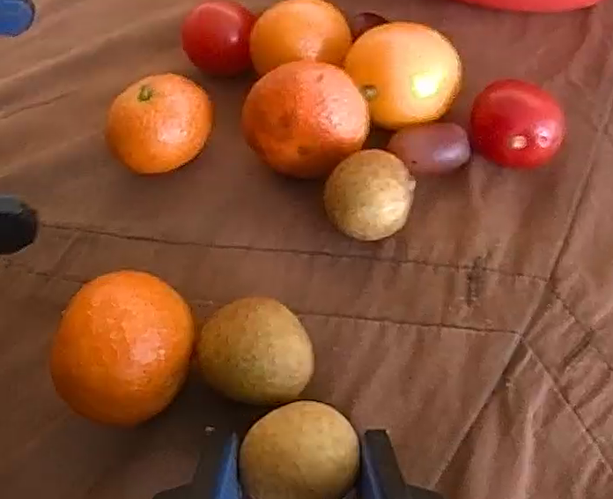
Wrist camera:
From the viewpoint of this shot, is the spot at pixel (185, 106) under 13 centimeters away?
No.
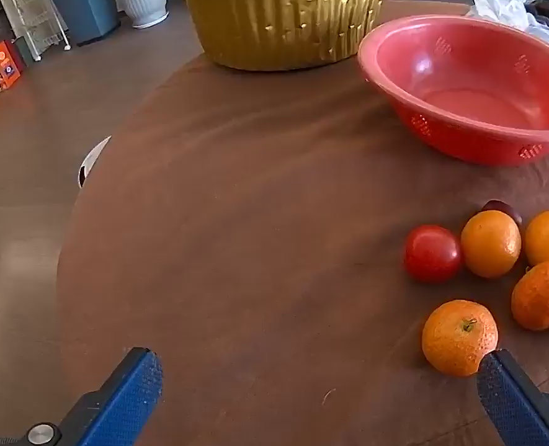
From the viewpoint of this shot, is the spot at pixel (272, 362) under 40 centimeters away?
Yes.
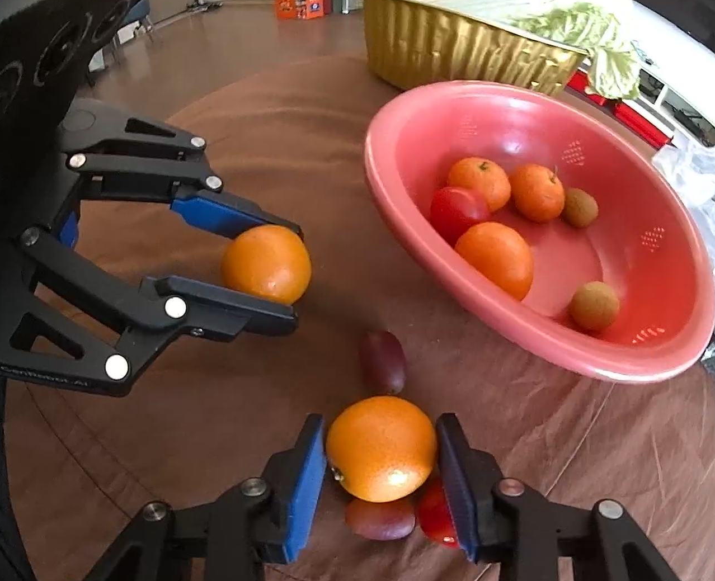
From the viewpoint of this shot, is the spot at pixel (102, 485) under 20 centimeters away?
Yes.
